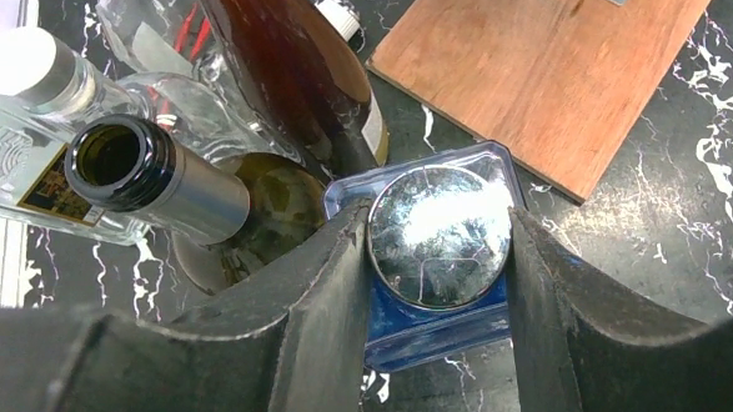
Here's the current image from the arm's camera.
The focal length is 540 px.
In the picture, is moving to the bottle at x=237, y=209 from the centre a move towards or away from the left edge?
towards

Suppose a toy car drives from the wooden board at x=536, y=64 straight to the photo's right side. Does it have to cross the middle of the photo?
no

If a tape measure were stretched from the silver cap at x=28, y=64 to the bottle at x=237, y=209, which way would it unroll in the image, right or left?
right

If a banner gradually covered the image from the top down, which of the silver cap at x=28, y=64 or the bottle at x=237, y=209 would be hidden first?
the silver cap

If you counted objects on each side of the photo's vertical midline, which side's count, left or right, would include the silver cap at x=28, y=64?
left

